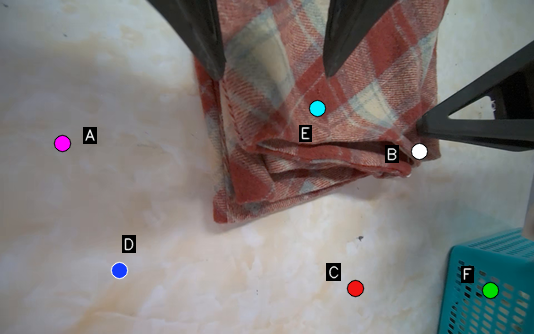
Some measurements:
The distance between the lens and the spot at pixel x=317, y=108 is 0.151 meters.
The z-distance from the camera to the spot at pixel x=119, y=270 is 0.135 meters.
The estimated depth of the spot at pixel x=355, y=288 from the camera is 0.237 meters.
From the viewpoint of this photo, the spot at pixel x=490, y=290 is 0.263 meters away.
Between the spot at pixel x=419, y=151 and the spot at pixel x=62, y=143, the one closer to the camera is the spot at pixel x=62, y=143.
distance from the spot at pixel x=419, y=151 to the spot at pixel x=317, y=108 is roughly 0.117 meters
